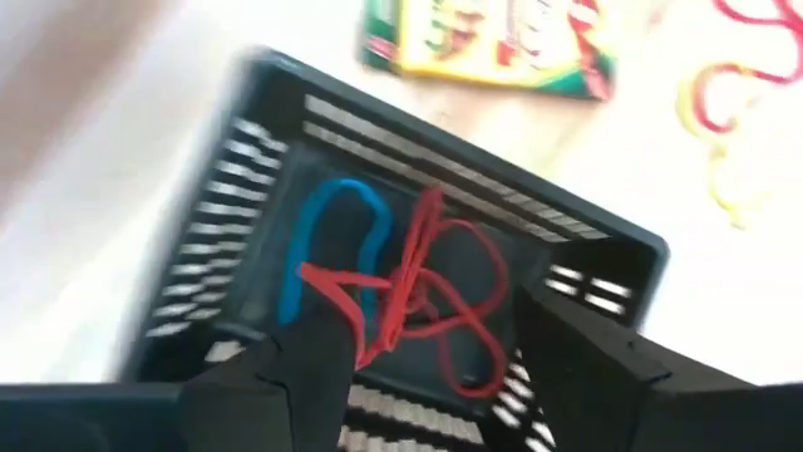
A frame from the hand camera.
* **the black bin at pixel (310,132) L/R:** Left
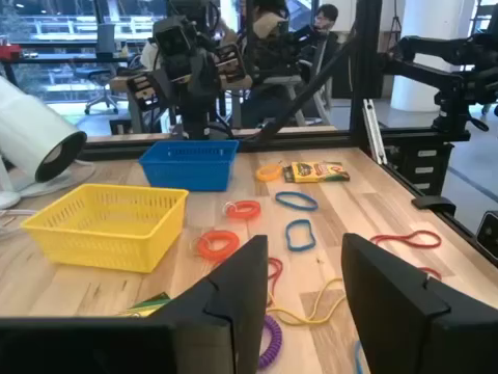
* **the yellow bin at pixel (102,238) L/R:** Left
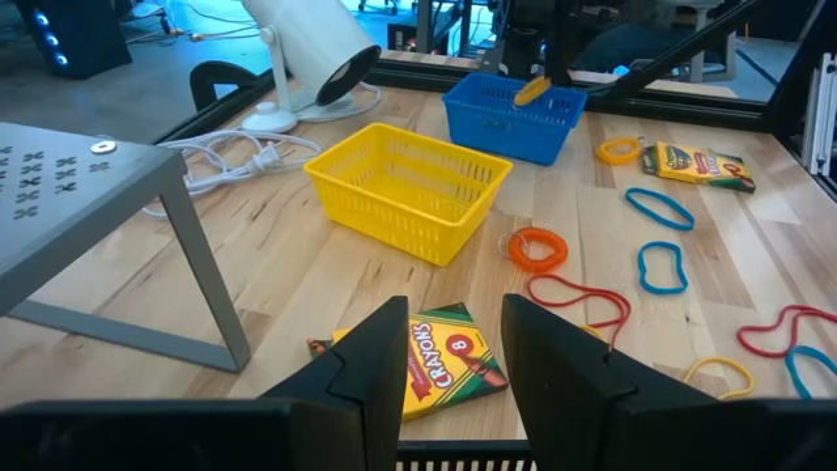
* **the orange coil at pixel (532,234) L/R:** Right
